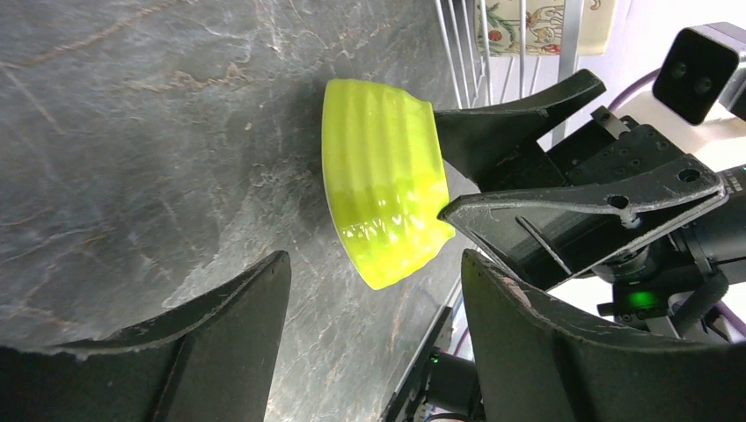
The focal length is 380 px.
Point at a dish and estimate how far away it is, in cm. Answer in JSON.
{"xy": [383, 175], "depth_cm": 16.2}
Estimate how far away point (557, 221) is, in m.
0.193
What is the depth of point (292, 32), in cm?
17.5
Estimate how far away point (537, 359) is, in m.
0.077
